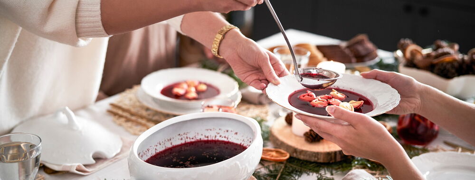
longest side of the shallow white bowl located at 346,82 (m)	0.24
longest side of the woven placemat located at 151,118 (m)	0.35
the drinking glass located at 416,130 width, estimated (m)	0.08
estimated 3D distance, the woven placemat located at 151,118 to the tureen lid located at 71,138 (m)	0.24
